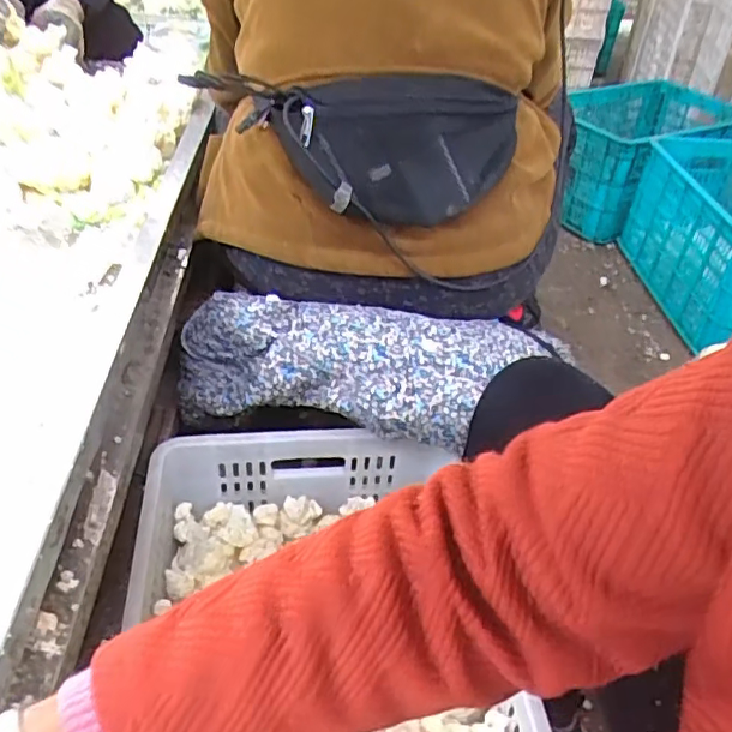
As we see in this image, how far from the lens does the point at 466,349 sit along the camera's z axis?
2.435 feet

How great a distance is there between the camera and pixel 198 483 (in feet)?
2.710

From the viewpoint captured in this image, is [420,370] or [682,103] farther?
[682,103]

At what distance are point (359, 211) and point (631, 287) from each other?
1.153 meters

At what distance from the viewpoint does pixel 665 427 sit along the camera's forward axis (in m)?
0.232

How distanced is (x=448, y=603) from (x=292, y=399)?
498 millimetres

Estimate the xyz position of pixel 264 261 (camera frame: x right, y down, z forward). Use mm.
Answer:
(-120, -125, 803)

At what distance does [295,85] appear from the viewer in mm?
689

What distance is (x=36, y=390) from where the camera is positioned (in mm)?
639

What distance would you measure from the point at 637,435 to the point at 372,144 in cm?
50.8

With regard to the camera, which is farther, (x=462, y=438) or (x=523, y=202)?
(x=523, y=202)

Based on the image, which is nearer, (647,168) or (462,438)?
(462,438)

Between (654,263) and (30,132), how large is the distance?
4.383 feet

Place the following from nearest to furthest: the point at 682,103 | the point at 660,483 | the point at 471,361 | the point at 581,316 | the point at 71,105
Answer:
the point at 660,483
the point at 471,361
the point at 71,105
the point at 581,316
the point at 682,103

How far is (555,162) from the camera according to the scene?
843mm

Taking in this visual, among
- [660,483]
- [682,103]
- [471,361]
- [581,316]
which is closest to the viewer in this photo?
[660,483]

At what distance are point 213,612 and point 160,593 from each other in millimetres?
439

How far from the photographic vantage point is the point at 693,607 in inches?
9.62

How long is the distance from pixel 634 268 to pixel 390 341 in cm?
120.8

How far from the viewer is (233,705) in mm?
259

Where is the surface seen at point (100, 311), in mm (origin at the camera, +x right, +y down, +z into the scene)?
(-309, -63, 786)

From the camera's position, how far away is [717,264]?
4.479 feet

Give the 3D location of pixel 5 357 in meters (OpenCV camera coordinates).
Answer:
(-0.388, -0.010, 0.729)
